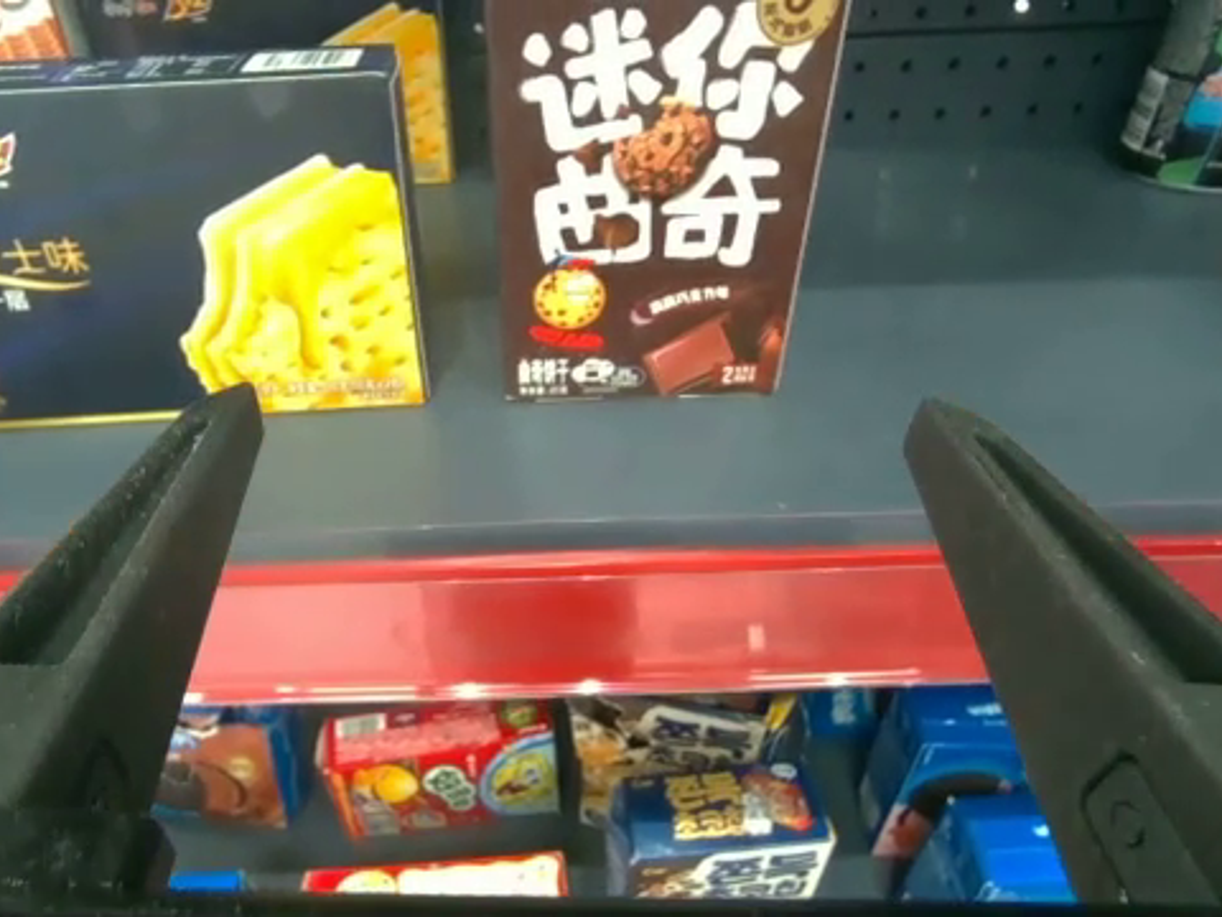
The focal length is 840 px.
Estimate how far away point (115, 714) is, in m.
0.081
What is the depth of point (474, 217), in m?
0.397
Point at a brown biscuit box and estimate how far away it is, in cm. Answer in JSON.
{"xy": [655, 92], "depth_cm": 21.5}
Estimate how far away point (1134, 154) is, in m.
0.412
